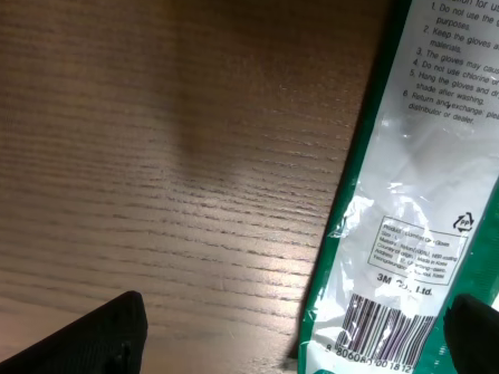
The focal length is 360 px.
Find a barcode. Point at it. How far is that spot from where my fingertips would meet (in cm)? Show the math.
Where the fingertips would meet: at (290, 313), depth ≈ 9.5 cm
Barcode: at (384, 335), depth ≈ 15.2 cm
Ahead = object depth - fingertip depth = 15.2 - 9.5 = 5.7 cm
Right of the fingertips ≈ 3.9 cm
Down from the fingertips ≈ 3.0 cm
Total distance = √(ahead² + right² + down²) = √(5.7² + 3.9² + 3.0²) = 7.5 cm
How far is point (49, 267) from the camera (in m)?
0.154
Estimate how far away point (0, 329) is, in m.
0.164
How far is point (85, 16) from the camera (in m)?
0.122
